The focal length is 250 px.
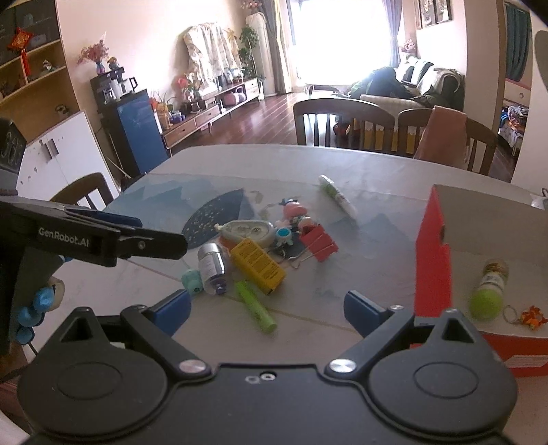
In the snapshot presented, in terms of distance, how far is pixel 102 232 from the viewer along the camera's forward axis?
0.374ft

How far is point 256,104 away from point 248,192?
161.82 inches

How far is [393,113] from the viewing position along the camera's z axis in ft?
4.87

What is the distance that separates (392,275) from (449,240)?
0.11m

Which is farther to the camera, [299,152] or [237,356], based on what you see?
[299,152]

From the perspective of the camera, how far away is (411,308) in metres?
0.27

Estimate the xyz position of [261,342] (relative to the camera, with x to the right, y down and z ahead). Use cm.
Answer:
(-0.7, 12.3, 27.6)

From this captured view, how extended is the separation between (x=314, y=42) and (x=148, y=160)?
357.8 cm

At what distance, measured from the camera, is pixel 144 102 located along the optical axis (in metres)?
2.01

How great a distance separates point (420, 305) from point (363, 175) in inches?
12.92

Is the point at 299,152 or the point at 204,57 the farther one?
the point at 204,57

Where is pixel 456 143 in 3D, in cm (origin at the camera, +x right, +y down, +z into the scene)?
(73.6, -35.8, 75.2)

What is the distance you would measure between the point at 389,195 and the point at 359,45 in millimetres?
4473

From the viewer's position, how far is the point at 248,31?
3.33 meters

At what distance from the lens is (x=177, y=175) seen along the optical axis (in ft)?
2.09

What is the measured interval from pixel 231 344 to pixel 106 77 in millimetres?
2657

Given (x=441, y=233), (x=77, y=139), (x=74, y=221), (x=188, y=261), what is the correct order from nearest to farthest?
(x=74, y=221)
(x=441, y=233)
(x=188, y=261)
(x=77, y=139)

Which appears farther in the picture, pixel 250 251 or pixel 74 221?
pixel 250 251

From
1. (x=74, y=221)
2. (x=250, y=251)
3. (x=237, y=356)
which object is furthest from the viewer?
(x=250, y=251)

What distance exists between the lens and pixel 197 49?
2656 mm

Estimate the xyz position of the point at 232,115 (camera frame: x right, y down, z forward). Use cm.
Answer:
(-55.4, -183.1, 362.1)

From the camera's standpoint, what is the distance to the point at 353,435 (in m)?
0.04

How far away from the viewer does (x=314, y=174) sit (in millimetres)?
528
